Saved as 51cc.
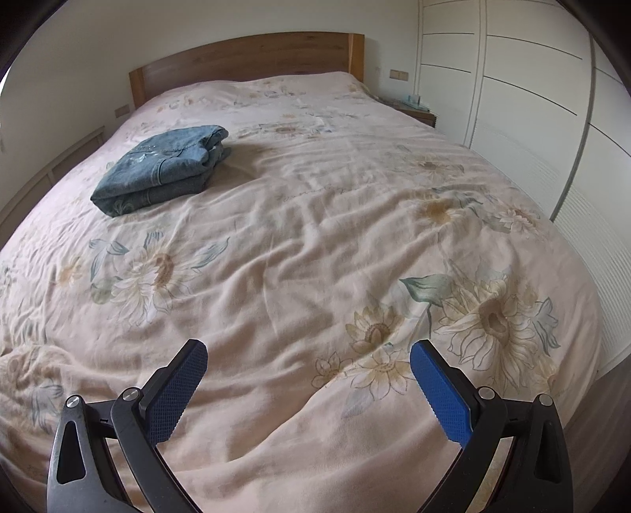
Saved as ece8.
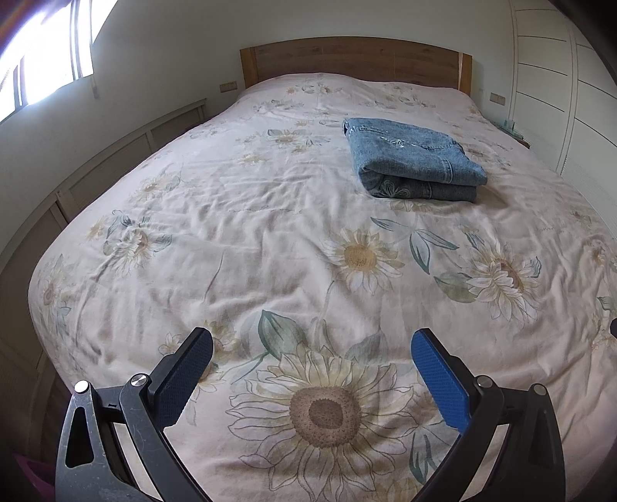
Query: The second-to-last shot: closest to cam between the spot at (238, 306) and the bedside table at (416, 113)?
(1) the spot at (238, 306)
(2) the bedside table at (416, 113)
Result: 1
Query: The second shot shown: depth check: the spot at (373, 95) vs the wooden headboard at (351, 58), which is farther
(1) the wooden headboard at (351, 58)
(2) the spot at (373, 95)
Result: 1
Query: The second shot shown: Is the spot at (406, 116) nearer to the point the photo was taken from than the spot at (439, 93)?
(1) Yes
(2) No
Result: 1
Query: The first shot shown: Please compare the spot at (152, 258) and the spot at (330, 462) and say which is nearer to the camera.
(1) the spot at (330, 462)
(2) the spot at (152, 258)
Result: 1
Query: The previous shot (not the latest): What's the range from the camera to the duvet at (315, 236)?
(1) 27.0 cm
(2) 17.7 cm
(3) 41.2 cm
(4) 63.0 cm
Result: 1
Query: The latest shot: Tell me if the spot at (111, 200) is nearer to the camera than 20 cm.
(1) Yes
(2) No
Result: 2
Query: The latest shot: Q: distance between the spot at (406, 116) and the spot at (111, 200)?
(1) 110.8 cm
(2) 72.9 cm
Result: 1
